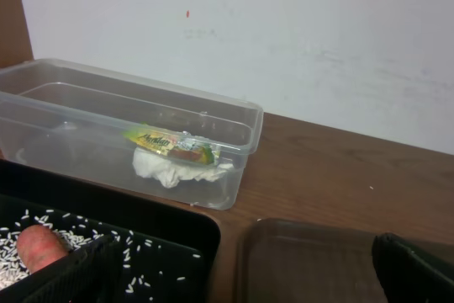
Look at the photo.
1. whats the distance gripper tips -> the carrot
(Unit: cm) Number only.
20.7
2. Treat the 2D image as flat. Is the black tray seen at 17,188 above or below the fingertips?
above
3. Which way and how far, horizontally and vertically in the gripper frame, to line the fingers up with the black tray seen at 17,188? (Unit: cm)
left 23.7 / down 8.5
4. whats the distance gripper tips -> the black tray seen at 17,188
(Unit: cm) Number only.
30.1
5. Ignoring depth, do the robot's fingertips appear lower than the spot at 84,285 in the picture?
no
